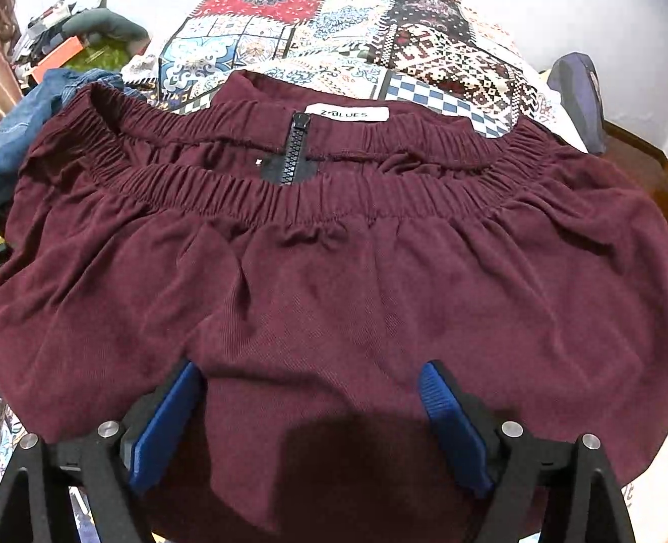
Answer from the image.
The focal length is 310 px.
From where this photo was taken, how far away is the patterned bedspread at pixel x=357, y=31? Round it. Answer: The depth is 14 inches.
How far is the point at x=120, y=450 from me, looking through this camera? Round it. Answer: 2 inches or so.
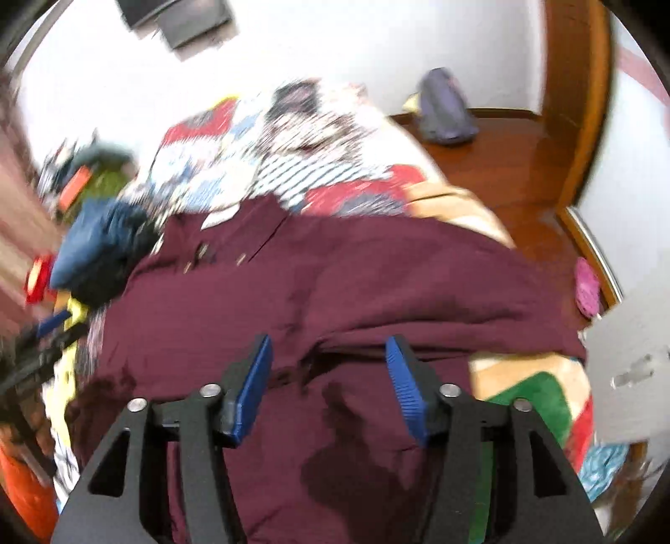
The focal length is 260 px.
From where this photo was taken, how far away is the dark bag at pixel x=446, y=109? Round it. Answer: The depth is 42 inches.
How far is the point at x=492, y=350 from me, looking through this camera? Round it. Answer: 8 inches or so.
